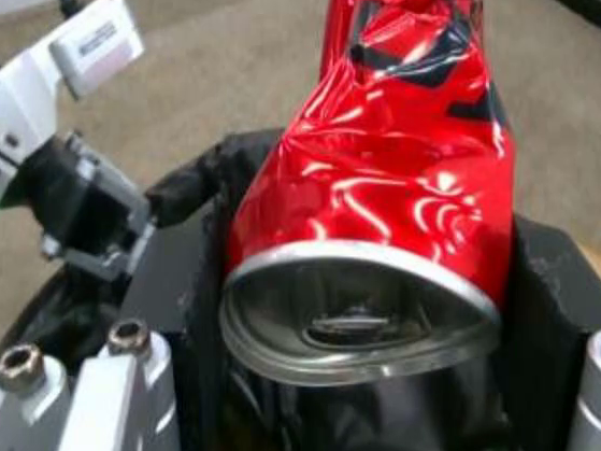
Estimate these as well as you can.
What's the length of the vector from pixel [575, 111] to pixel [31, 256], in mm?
About 1004 mm.
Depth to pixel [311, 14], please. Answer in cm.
About 114.5 cm.
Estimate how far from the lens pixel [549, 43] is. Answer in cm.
Its depth is about 119.8 cm.
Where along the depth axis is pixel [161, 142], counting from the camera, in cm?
I'd say 85.6 cm.
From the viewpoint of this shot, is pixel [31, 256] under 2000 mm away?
yes
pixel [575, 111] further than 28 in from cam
yes
